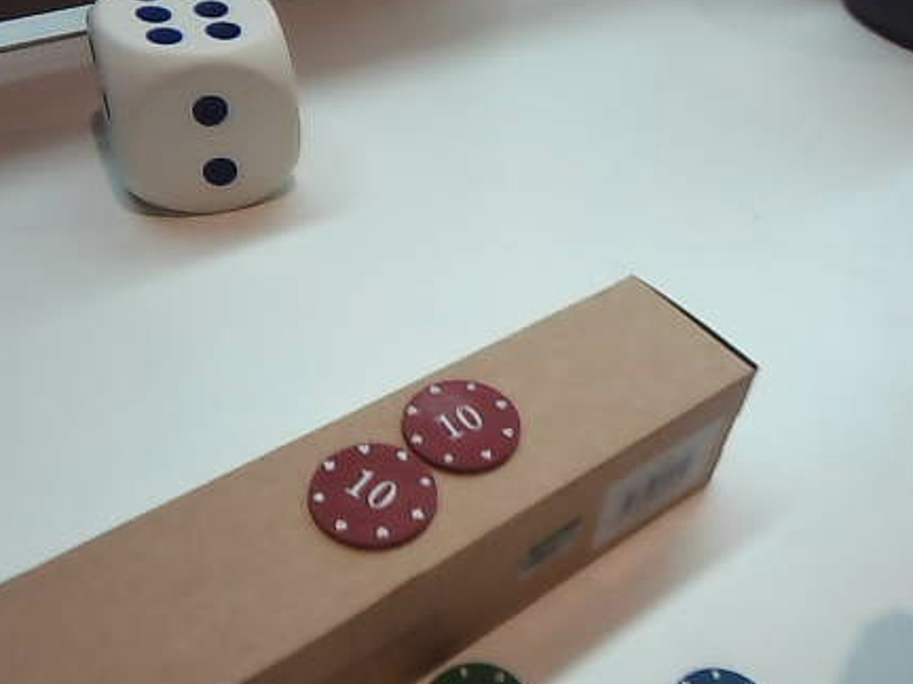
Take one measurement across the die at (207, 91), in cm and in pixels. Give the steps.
Actual size ≈ 8.6 cm
Opposite edges: (100, 101), (296, 84)
Size in the image = √((296 − 100)² + (101 − 84)²) = 197 px
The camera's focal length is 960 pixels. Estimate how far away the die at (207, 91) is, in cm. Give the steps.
Distance = focal length × actual size / size in the image = 960 × 8.6 / 197 = 41.9 cm
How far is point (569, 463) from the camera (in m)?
0.31
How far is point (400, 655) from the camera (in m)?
0.30
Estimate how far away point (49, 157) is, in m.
0.48
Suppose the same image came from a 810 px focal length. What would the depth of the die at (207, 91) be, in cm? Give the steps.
Distance = focal length × actual size / size in the image = 810 × 8.6 / 197 = 35.4 cm
